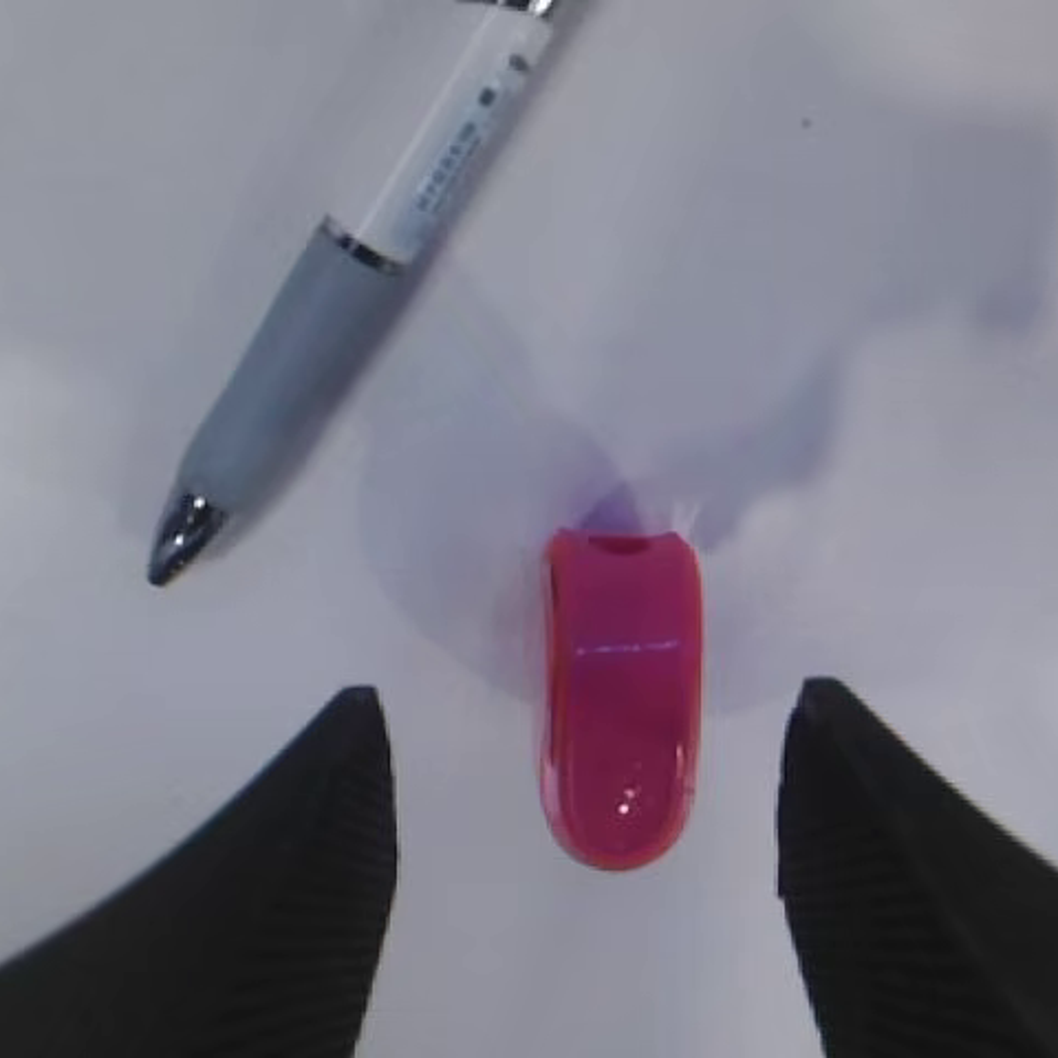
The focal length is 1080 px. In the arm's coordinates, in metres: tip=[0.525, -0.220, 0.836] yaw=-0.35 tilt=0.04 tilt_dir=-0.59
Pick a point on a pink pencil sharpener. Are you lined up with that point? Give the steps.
Pink pencil sharpener: at (622, 693)
Spot straight below the gripper: (577, 659)
Error right in the image: about 0.005 m
Error up in the image: about -0.004 m
Image right, in the arm's axes = (cos(yaw), sin(yaw)) = (cos(-0.35), sin(-0.35)) = (0.939, -0.343)
Image up, in the arm's axes = (-sin(yaw), cos(yaw)) = (0.343, 0.939)
Move = error right * image right + error up * image up = 0.005 * (0.939, -0.343) + (-0.004) * (0.343, 0.939) = (0.003, -0.005) m
New position = tip + move = (0.525, -0.220) + (0.003, -0.005) = (0.528, -0.225) m
Distance to move = sqrt(0.003^2 + (-0.005)^2) = 0.006 m
Lined up (within 0.02 m)? 0.006 < 0.02, so yes
